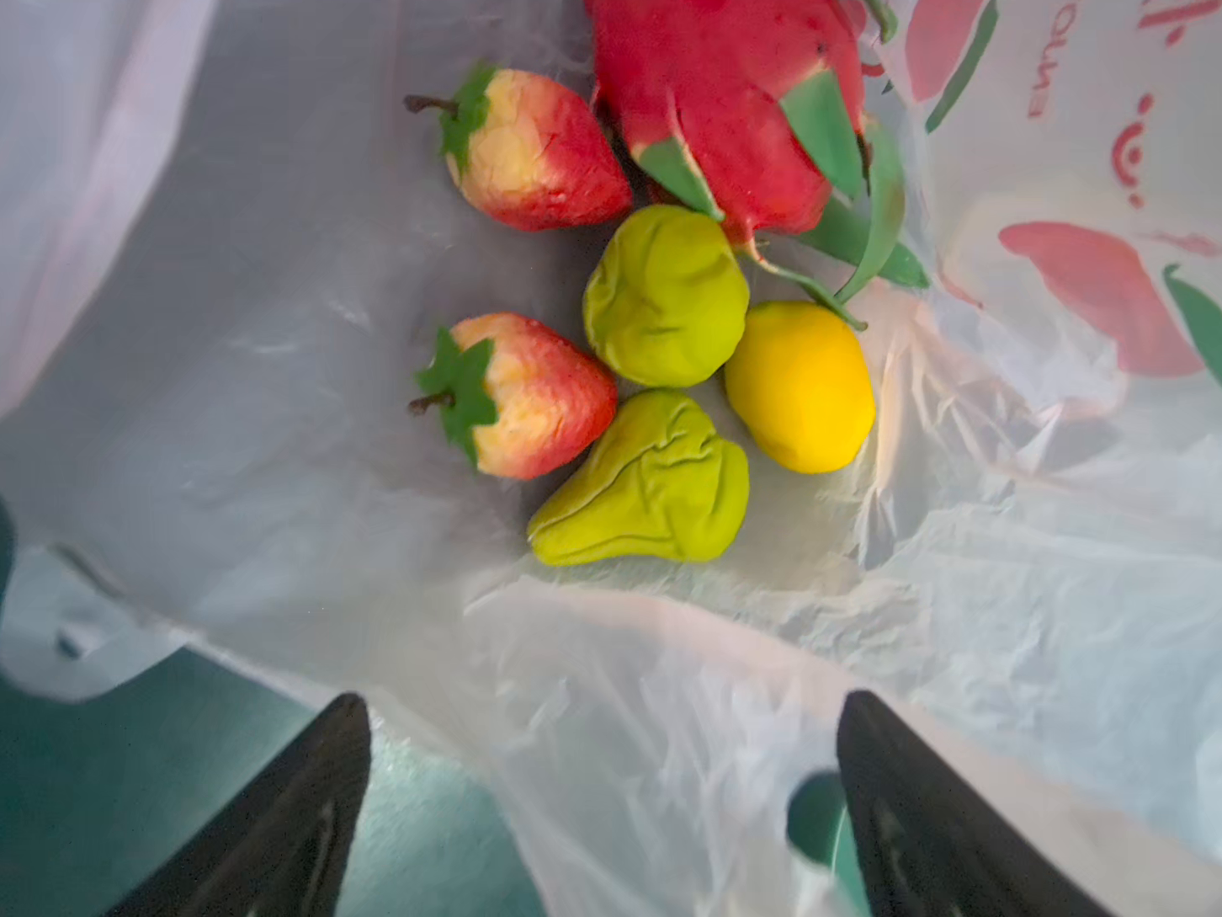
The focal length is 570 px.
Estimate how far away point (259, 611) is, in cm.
18.9
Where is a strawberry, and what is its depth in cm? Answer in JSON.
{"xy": [524, 397], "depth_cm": 18.3}
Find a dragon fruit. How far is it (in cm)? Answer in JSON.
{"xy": [726, 32], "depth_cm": 18.5}
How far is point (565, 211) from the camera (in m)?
0.201
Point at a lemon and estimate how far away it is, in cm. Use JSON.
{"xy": [799, 393], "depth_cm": 24.7}
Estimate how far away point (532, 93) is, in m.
0.185
